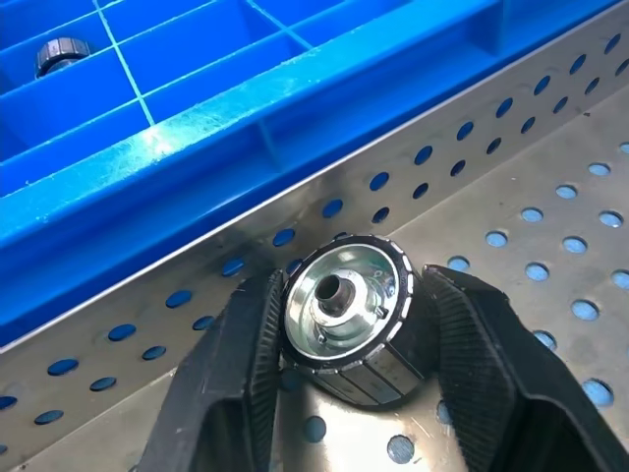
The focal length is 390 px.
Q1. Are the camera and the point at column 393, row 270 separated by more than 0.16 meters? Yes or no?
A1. no

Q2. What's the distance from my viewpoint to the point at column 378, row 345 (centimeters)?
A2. approximately 7.9 centimeters

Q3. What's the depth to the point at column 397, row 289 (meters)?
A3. approximately 0.086 meters

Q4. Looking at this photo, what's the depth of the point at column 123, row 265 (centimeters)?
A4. approximately 9.0 centimeters

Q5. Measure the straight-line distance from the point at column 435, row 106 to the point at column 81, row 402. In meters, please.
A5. approximately 0.123 meters

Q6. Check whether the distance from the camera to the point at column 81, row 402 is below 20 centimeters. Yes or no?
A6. yes

